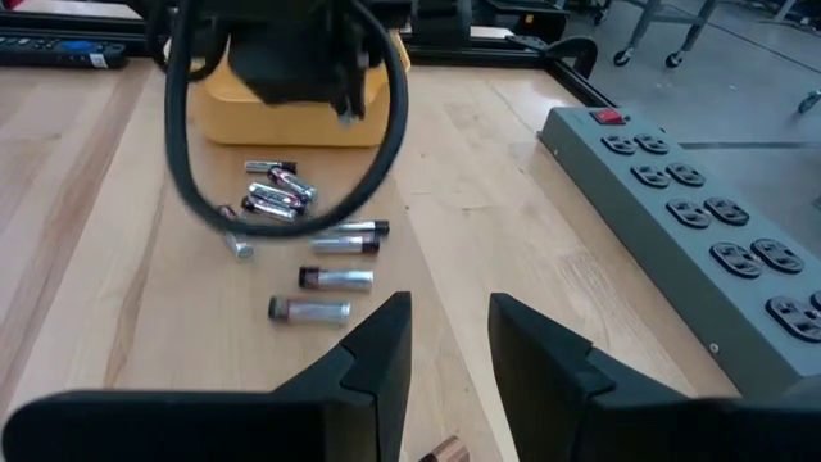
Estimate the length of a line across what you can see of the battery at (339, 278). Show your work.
True span: about 4.9 cm
Edge pixels: (299, 277), (372, 280)
Span in the image = sqrt((372 - 299)^2 + (280 - 277)^2) = 73 px
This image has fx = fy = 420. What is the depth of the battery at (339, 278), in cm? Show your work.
Depth = focal length * true span / span in the image = 420 * 4.9 / 73 = 28.2 cm
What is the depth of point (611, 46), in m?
3.480
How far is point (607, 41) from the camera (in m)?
3.547
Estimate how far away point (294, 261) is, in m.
0.290
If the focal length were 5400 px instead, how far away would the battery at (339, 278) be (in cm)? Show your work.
Depth = focal length * true span / span in the image = 5400 * 4.9 / 73 = 362.5 cm
